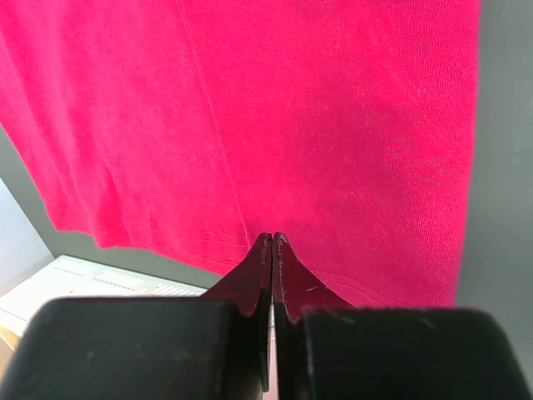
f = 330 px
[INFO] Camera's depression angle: 47°
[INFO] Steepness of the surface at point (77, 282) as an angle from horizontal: 89°
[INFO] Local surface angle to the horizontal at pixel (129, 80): 0°
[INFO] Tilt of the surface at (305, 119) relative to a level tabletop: 1°
